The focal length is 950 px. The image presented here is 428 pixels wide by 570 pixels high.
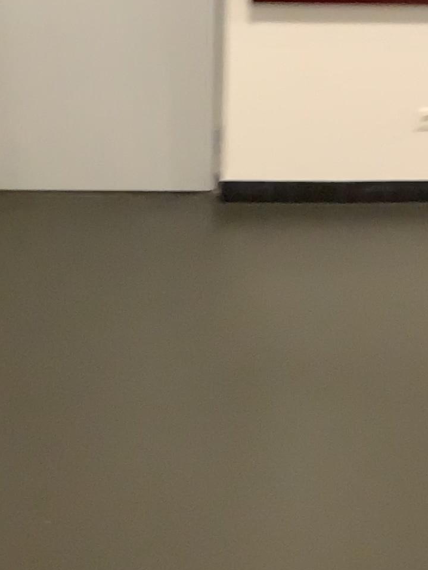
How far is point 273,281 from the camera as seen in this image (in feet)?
10.6

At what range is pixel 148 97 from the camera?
3.81 m

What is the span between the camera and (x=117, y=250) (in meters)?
3.46

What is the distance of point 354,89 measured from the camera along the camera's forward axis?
3.73 meters

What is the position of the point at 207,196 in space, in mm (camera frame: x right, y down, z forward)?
(-29, -365, 3922)

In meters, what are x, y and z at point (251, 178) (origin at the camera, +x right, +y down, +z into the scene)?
(0.15, -0.43, 3.84)

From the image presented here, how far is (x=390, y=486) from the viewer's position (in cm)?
224

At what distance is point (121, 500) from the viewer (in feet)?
7.17

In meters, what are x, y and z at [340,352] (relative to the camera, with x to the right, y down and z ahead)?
(0.37, 0.20, 2.81)

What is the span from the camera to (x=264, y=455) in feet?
7.70

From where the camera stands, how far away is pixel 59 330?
2908 mm

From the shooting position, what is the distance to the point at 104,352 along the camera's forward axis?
9.15ft
